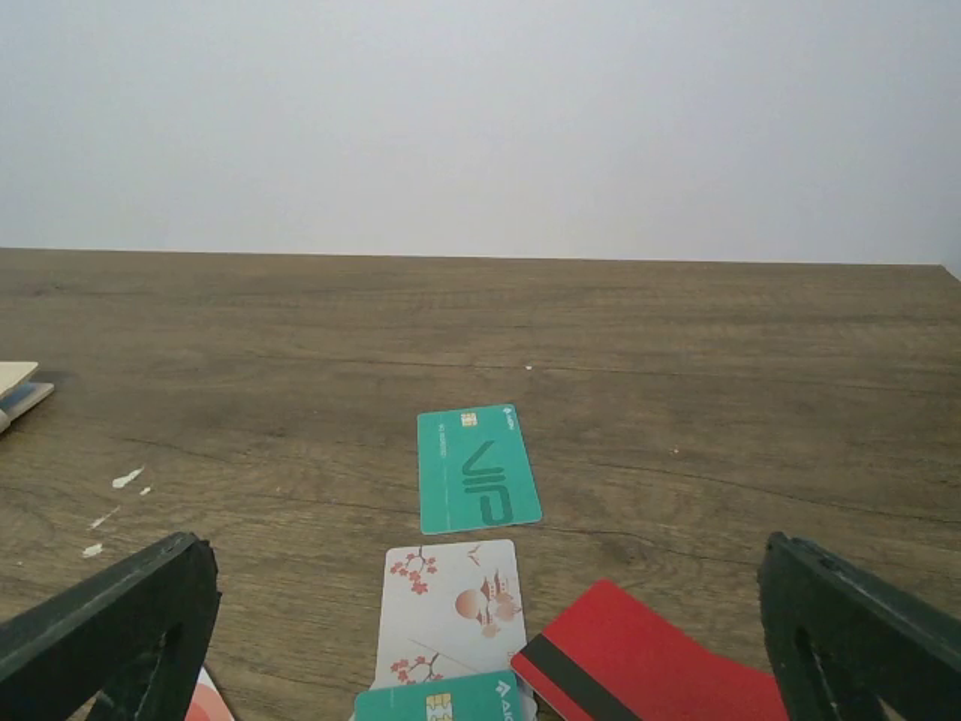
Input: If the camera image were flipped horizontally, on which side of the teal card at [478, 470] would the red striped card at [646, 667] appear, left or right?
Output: left
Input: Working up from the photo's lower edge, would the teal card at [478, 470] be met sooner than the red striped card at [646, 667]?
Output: no
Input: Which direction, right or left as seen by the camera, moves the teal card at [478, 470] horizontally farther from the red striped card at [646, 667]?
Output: left
